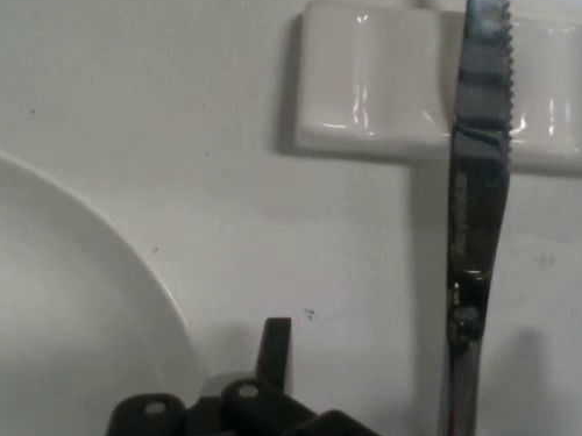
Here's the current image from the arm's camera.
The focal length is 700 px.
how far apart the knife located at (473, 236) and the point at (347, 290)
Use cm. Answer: 4.0 cm
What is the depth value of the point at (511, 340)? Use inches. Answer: It's about 8.3 in away.
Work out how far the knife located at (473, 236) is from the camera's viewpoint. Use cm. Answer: Roughly 20.4 cm.
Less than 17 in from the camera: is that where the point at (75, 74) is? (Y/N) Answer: Y
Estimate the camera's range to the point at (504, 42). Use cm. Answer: About 20.0 cm.
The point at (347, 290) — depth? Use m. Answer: Roughly 0.209 m from the viewpoint.
